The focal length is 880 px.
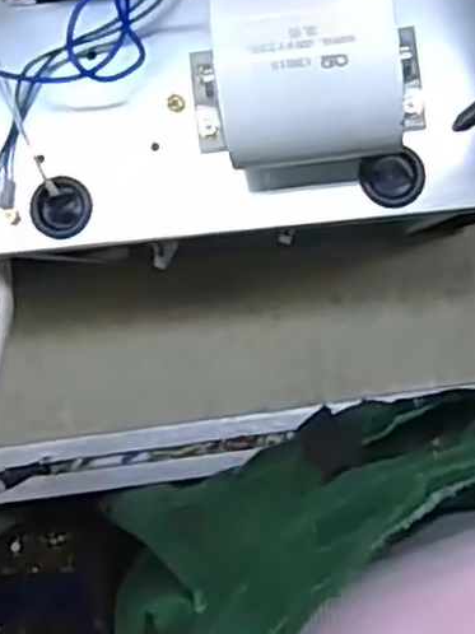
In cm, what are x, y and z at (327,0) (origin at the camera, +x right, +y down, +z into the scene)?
(3.6, -12.3, 32.8)

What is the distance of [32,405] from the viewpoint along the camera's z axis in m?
0.693

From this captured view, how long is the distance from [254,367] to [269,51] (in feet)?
1.253

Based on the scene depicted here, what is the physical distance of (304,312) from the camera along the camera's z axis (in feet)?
2.172

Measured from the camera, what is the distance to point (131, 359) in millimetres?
695

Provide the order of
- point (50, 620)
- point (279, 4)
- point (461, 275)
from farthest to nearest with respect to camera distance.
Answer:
point (50, 620)
point (461, 275)
point (279, 4)

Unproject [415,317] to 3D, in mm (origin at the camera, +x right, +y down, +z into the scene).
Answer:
(131, -1, 658)

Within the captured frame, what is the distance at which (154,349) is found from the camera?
69.2cm

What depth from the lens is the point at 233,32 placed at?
0.328 meters

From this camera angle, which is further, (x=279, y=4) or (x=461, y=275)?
(x=461, y=275)

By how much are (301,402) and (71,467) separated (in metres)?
0.177

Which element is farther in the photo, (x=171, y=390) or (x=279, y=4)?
(x=171, y=390)

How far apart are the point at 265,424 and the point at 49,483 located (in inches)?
6.69

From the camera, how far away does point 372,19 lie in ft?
1.062

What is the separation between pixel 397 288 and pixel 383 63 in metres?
0.344

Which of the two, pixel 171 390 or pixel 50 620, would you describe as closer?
pixel 171 390

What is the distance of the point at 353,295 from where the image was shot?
0.656 metres

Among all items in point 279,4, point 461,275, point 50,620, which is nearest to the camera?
point 279,4

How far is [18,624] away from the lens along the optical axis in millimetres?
1054

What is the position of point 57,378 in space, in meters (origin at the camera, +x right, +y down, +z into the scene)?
(-0.136, 0.044, 0.692)

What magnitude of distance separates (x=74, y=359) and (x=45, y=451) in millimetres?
68

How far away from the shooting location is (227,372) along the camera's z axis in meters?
0.688

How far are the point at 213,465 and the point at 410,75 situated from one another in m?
0.360
